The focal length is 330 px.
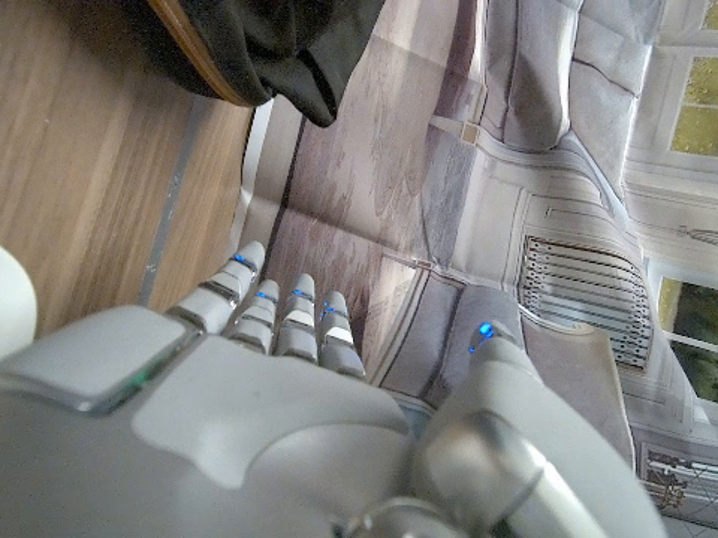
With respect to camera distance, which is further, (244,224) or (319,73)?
(244,224)

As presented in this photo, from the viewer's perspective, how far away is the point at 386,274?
43.5 cm

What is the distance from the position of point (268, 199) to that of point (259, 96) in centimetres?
25.3

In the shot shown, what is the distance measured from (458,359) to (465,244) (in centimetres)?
15.3

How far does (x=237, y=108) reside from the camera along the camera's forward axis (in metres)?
0.34

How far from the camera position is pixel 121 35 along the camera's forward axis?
0.16m

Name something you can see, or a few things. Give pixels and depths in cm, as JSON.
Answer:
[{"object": "backpack", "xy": [272, 47], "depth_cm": 17.5}]

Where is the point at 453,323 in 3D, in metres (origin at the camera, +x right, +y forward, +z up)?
(0.125, 0.441, -0.067)

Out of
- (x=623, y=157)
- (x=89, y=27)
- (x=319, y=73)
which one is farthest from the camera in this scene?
(x=623, y=157)

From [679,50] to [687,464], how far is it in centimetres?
61.4

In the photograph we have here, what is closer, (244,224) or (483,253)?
(244,224)

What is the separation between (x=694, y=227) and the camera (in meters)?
0.57

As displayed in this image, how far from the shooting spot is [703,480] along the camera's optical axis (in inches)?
18.43

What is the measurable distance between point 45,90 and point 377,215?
36.0 centimetres

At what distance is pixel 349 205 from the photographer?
440 millimetres

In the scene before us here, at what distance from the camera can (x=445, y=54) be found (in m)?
0.46

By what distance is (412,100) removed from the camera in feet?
1.51

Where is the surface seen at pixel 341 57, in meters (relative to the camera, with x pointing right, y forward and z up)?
(-0.013, 0.242, 0.141)
